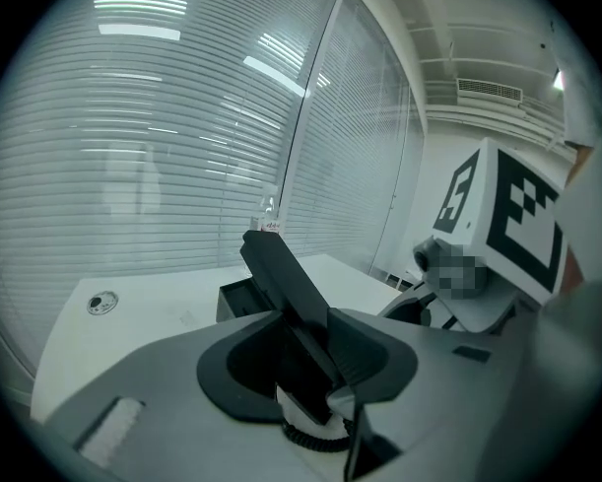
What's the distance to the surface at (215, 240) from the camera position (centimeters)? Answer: 38.2
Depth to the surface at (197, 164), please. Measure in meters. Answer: 0.287
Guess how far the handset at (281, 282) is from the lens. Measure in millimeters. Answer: 108
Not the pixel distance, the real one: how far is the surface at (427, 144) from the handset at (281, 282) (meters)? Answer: 2.809
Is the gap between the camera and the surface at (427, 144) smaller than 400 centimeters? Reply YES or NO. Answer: YES
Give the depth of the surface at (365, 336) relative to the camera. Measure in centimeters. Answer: 6.4
